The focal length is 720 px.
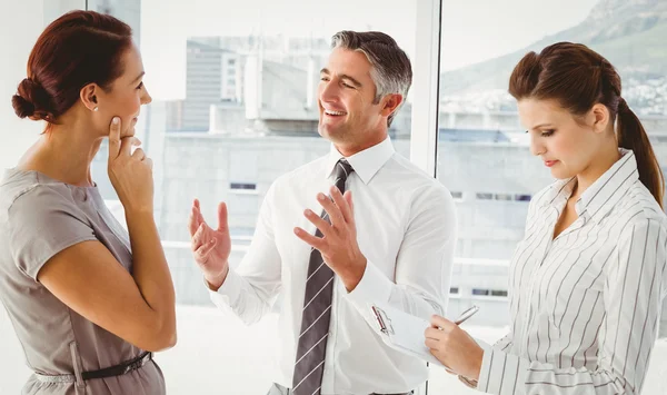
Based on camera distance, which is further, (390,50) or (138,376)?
(390,50)

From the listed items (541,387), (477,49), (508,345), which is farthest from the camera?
(477,49)

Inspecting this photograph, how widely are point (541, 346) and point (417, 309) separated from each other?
1.22 ft

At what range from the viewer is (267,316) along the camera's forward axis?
3.11m

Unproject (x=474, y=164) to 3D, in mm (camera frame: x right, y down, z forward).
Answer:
(565, -134, 2900)

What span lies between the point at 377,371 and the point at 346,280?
15.3 inches

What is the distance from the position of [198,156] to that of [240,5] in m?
0.67

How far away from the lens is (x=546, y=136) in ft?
5.75

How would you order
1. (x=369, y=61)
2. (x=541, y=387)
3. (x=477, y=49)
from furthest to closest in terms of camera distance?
(x=477, y=49), (x=369, y=61), (x=541, y=387)

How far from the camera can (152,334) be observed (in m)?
1.63

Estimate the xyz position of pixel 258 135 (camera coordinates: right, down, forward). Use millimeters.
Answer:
(-319, -265, 3070)

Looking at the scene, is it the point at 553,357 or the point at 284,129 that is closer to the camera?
the point at 553,357

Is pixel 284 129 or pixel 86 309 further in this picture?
pixel 284 129

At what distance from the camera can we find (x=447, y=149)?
2.92 meters

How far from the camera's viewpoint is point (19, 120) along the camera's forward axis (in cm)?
309

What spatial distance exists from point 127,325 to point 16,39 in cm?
189

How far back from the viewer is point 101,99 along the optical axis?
5.66ft

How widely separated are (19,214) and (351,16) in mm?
1748

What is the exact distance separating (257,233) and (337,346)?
1.54ft

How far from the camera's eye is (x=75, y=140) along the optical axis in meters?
1.72

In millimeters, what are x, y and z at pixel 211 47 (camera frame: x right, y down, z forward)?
(-518, -639, 3072)

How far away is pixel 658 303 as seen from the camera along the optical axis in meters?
1.54

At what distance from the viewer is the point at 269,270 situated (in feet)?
7.47
